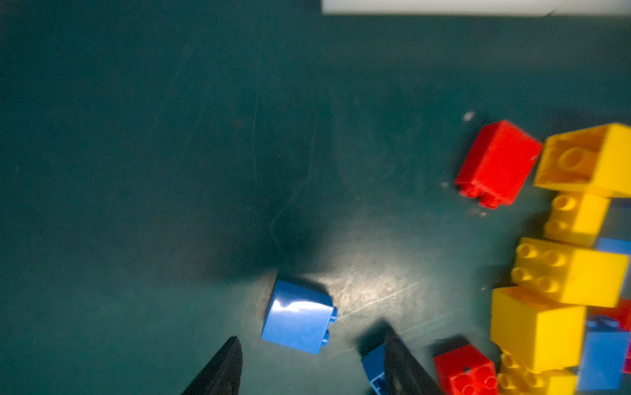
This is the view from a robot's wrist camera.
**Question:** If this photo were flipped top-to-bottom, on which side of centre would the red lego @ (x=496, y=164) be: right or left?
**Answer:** right

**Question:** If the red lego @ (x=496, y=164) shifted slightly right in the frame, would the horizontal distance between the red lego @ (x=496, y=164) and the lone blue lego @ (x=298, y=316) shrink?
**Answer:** no

